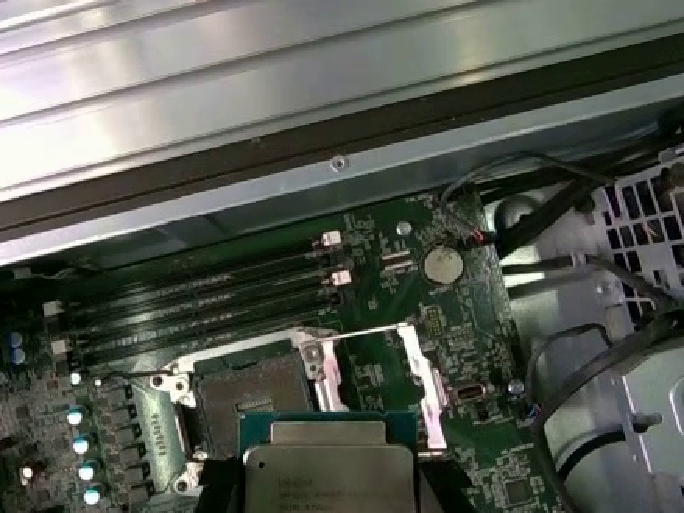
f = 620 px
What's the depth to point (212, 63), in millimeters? About 358 mm.
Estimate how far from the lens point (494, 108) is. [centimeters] About 18.7 cm.
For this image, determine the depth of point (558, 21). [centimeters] About 37.0 cm.
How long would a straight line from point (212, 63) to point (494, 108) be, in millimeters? About 222 mm.
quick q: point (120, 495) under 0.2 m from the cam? No.
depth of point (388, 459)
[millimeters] About 153 mm.
